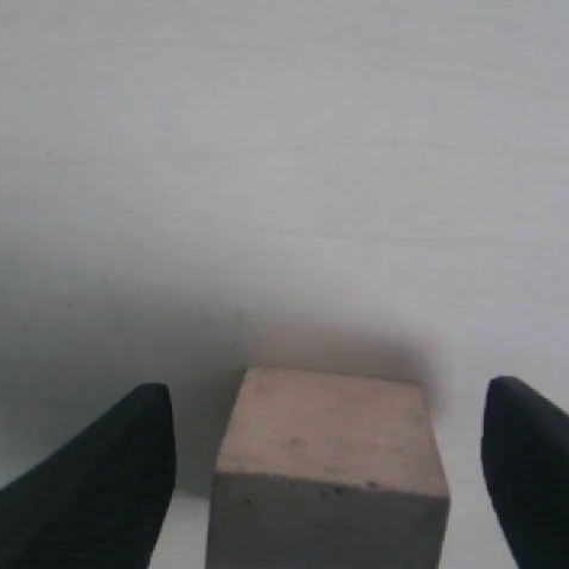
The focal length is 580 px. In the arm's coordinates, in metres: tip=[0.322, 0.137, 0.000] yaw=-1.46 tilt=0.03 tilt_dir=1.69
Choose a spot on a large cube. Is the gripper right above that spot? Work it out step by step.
Large cube: pixel (330, 479)
Where the gripper would land: (329, 426)
Error right in the image ≈ 0.000 m
Error up in the image ≈ 0.006 m, after correcting for the viewing angle (in raw pixels, the point is below the landing spot)
Image right, in the arm's axes = (cos(yaw), sin(yaw)) = (cos(-1.46), sin(-1.46)) = (0.111, -0.994)
Image up, in the arm's axes = (-sin(yaw), cos(yaw)) = (0.994, 0.111)
Move = error right × image right + error up × image up = 0.000 × (0.111, -0.994) + 0.006 × (0.994, 0.111) = (0.006, 0.001) m
Goal = tip + move = (0.322, 0.137) + (0.006, 0.001) = (0.328, 0.138) m
Distance to move = √(0.006² + 0.001²) = 0.006 m
Lined up (within 0.02 m)? 0.006 < 0.02, so yes
